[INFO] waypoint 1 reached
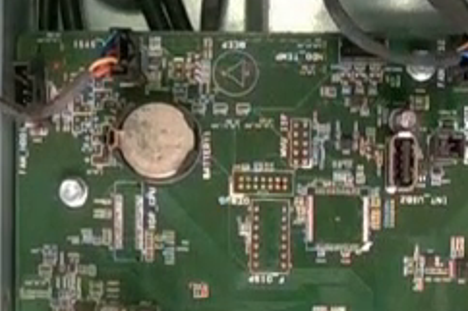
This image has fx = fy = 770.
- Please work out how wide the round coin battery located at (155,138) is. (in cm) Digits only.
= 2.3
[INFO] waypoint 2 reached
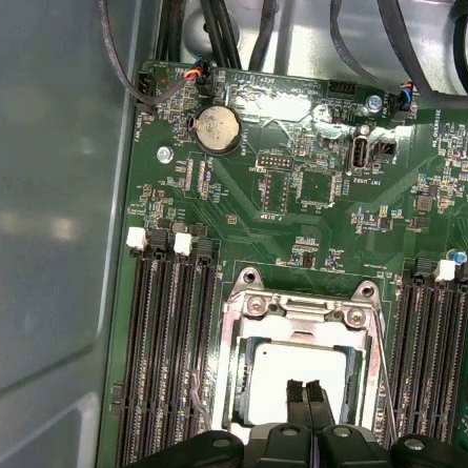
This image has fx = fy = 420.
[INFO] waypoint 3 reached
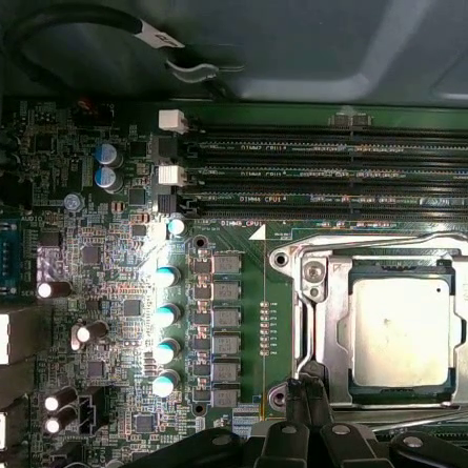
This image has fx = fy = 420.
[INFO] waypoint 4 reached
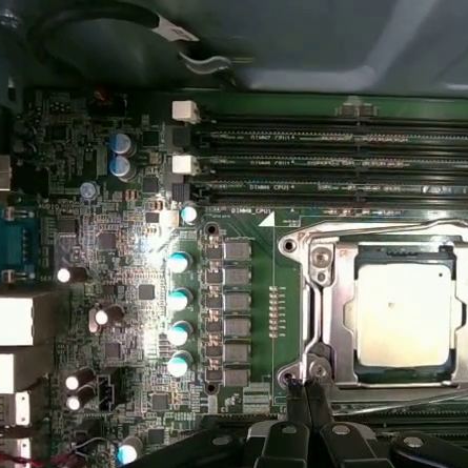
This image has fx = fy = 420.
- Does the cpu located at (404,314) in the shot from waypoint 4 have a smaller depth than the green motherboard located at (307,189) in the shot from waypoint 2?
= Yep
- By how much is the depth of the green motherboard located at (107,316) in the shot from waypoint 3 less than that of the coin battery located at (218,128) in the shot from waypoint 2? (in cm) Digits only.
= 2.5
